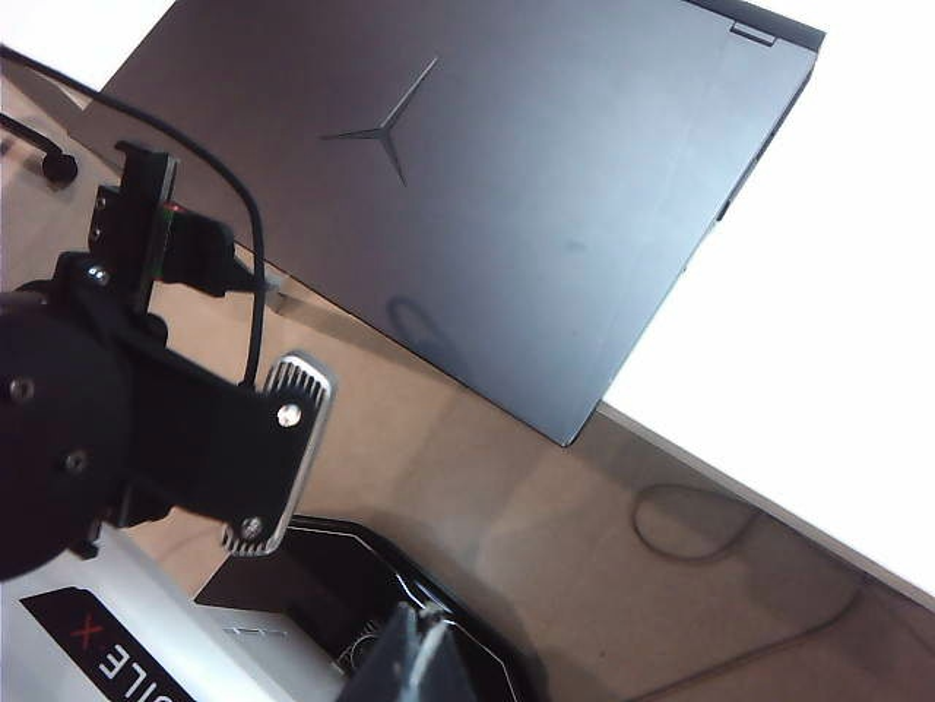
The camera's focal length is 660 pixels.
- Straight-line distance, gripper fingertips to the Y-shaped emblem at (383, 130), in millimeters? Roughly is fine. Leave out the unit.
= 318
